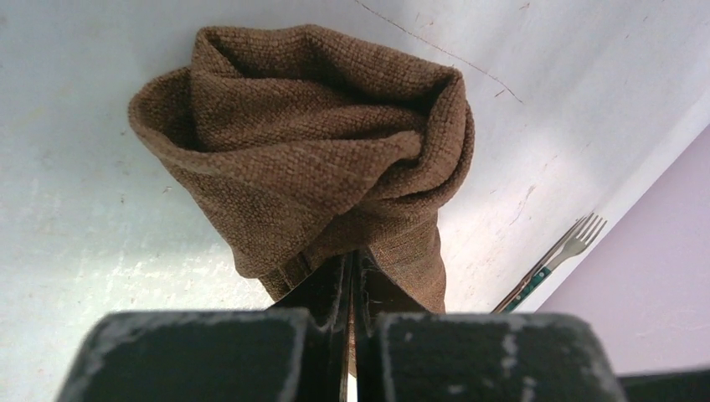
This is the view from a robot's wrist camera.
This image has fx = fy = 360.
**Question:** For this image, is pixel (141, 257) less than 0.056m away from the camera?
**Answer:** no

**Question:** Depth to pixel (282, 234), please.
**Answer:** about 9.7cm

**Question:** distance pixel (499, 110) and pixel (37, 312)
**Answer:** about 19.1cm

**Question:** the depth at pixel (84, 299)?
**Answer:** about 10.3cm

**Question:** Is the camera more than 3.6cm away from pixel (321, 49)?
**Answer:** yes

